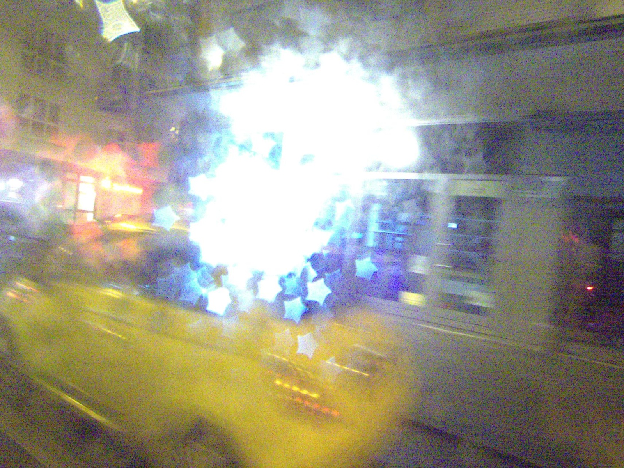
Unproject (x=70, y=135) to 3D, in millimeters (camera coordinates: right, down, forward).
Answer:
(-11885, -4622, 19202)

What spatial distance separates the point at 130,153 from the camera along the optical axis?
5.80 meters

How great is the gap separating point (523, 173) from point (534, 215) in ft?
2.06

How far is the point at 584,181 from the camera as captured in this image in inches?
214

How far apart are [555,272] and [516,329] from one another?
996mm

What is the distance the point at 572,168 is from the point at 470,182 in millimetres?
1377

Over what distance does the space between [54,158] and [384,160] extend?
1809 cm

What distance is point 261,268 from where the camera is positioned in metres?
2.06

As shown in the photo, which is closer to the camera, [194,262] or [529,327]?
[194,262]

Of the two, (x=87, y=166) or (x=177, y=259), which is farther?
(x=87, y=166)

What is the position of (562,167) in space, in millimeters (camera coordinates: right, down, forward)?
(3655, -934, 5603)

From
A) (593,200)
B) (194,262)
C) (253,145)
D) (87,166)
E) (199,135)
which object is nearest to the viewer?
(194,262)

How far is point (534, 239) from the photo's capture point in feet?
18.9

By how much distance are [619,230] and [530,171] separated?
8859mm

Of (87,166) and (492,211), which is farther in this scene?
(87,166)

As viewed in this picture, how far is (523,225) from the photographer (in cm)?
586

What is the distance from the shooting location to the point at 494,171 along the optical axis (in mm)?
6019

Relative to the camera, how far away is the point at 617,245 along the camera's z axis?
11821 mm

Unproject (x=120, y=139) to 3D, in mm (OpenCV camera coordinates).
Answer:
(-2802, -1322, 5701)

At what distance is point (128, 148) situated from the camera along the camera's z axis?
575 centimetres

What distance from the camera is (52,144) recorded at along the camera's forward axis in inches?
730

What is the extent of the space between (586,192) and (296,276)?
5216mm

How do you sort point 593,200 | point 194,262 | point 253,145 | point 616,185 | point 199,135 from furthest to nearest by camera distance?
point 199,135, point 253,145, point 593,200, point 616,185, point 194,262
